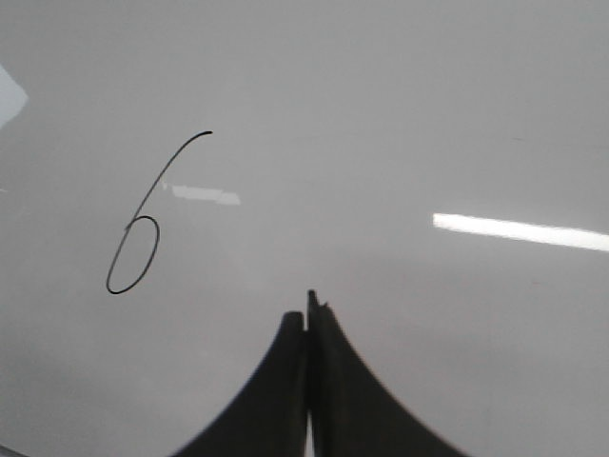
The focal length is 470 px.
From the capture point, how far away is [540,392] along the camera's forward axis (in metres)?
0.310

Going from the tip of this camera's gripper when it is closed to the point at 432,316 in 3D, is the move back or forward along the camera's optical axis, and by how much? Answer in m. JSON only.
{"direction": "forward", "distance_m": 0.221}

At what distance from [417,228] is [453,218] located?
0.087 feet

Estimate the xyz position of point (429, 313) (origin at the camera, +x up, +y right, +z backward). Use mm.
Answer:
(-69, 92, -339)

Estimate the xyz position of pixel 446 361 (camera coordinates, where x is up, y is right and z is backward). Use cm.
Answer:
(-10.1, 10.2, -33.1)

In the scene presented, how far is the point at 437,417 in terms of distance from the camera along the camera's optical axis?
1.080 ft

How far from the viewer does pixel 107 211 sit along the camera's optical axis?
450mm

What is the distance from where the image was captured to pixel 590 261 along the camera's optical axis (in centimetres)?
30.9

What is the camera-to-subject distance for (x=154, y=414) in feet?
1.343

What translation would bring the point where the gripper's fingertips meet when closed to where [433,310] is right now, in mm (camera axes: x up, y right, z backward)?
(-35, 92, -222)

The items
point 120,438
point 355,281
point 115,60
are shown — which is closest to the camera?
point 355,281

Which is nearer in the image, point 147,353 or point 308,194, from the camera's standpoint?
point 308,194

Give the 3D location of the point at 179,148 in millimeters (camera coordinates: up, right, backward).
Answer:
(63, -112, -430)

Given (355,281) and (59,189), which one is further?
(59,189)

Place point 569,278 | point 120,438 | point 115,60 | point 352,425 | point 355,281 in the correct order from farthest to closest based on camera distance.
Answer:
point 115,60
point 120,438
point 355,281
point 569,278
point 352,425

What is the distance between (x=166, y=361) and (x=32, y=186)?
235 millimetres

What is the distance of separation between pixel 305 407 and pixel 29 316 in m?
0.475

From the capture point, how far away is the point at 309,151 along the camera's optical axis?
385 millimetres

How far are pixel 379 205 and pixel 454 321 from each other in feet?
0.327

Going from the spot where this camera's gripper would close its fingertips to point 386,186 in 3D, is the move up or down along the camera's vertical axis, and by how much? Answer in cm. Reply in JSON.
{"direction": "up", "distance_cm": 5.6}

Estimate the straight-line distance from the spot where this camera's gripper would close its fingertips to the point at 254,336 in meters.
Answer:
0.278

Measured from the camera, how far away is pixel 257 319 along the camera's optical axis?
0.384 m

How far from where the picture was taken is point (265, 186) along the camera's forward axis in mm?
396

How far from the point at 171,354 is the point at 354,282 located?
175mm

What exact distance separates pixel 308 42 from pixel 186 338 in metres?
0.273

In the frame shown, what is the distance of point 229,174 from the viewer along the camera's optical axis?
1.341ft

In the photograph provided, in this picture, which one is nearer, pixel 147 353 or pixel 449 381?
pixel 449 381
